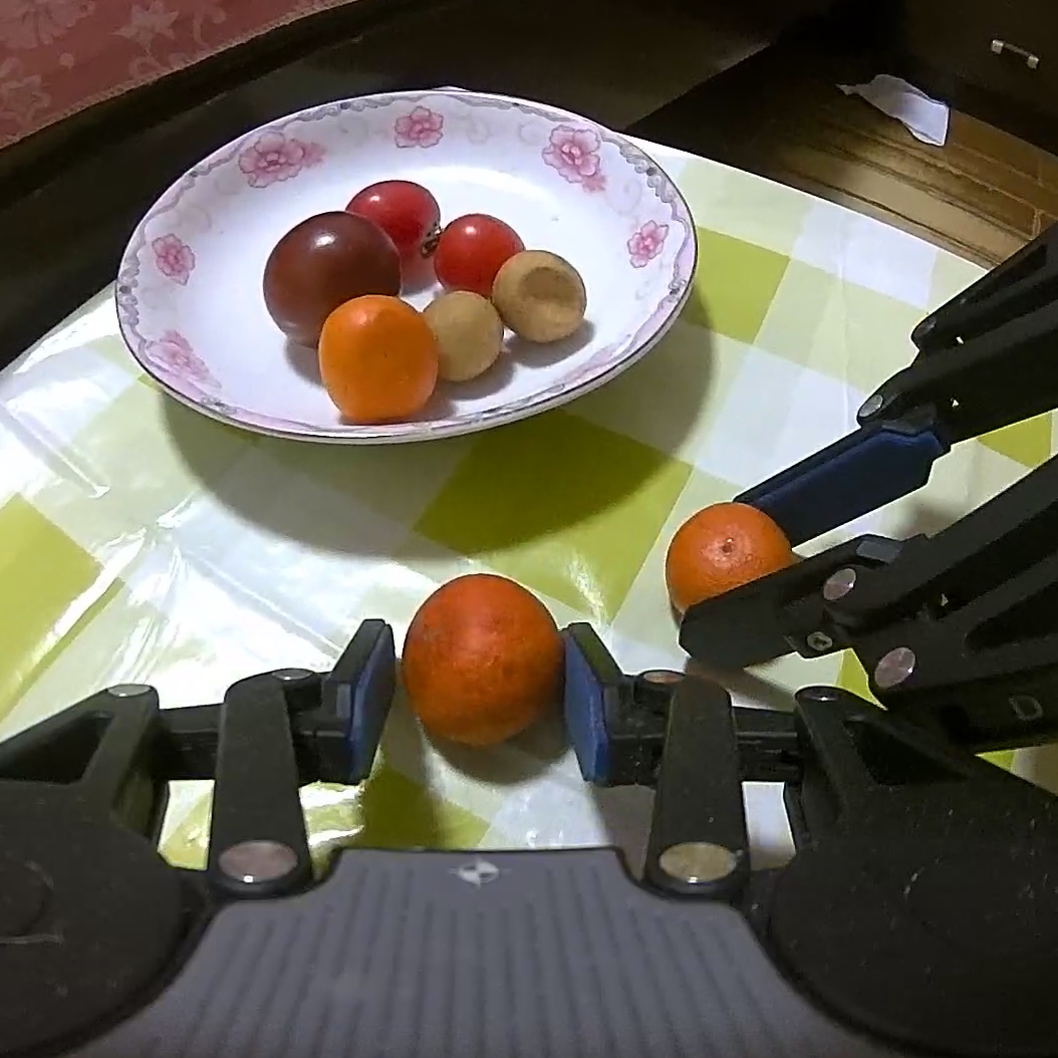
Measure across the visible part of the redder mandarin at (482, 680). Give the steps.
True size ≈ 3.5 cm
Edge pixels: (482, 573), (482, 748)
Apparent size = 748 − 573 = 175 px
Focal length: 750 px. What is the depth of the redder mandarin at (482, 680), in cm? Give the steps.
Distance from the camera = focal length × true size ÷ apparent size = 750 × 3.5 ÷ 175 = 15.0 cm
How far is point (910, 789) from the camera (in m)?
0.064
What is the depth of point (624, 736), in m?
0.104
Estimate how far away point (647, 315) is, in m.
0.200
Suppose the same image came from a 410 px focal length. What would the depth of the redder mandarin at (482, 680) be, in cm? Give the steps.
Distance from the camera = focal length × true size ÷ apparent size = 410 × 3.5 ÷ 175 = 8.2 cm
